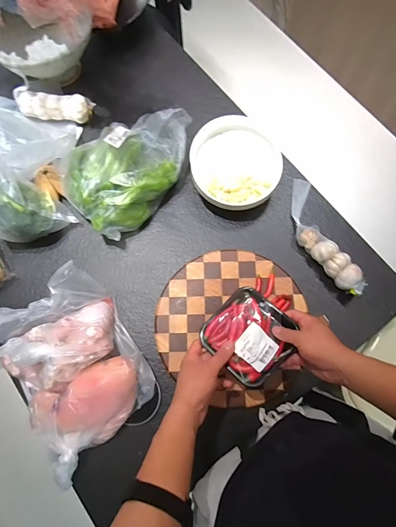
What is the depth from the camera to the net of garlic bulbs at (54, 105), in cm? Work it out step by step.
Opposite edges: (13, 94), (95, 106)
True span across the line of sight ~ 20.7 cm
Span in pixels = sqrt((95 - 13)**2 + (106 - 94)**2) = 83 px
Focal length ~ 320 px
Depth = focal length * true span / span in pixels = 320 * 20.7 / 83 = 79.8 cm
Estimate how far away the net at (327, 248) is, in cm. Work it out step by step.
Opposite edges: (293, 181), (361, 295)
True span across the line of sight ~ 29.5 cm
Span in pixels = sqrt((361 - 293)**2 + (295 - 181)**2) = 133 px
Depth = focal length * true span / span in pixels = 320 * 29.5 / 133 = 71.0 cm
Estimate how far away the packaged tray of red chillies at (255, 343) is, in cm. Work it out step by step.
Opposite edges: (220, 308), (280, 366)
True span across the line of sight ~ 14.4 cm
Span in pixels = sqrt((280 - 220)**2 + (366 - 308)**2) = 83 px
Depth = focal length * true span / span in pixels = 320 * 14.4 / 83 = 55.5 cm
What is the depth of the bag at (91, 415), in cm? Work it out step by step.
Opposite edges: (32, 426), (138, 372)
True span across the line of sight ~ 22.9 cm
Span in pixels = sqrt((138 - 32)**2 + (426 - 372)**2) = 119 px
Depth = focal length * true span / span in pixels = 320 * 22.9 / 119 = 61.6 cm
